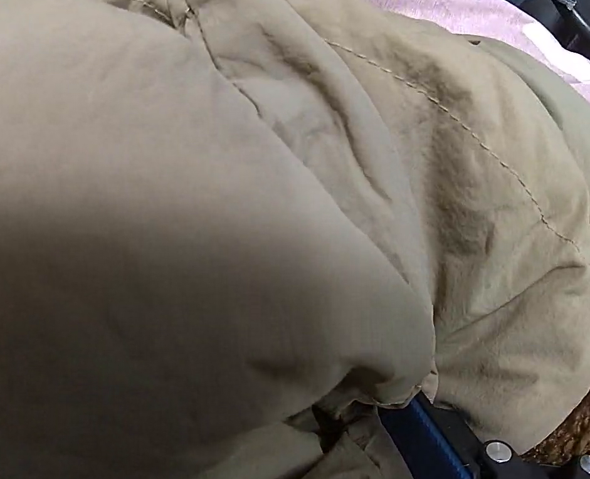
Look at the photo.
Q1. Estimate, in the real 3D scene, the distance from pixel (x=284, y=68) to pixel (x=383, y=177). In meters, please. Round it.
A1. Approximately 0.04 meters.

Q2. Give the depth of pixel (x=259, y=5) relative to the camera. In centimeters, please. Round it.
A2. Approximately 9 centimeters.

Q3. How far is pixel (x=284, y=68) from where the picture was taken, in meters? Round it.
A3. Approximately 0.09 meters.

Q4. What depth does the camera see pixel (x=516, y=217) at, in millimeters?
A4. Approximately 91 millimeters.

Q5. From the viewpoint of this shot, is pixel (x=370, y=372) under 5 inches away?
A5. Yes.

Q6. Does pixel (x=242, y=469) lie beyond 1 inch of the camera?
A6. Yes.

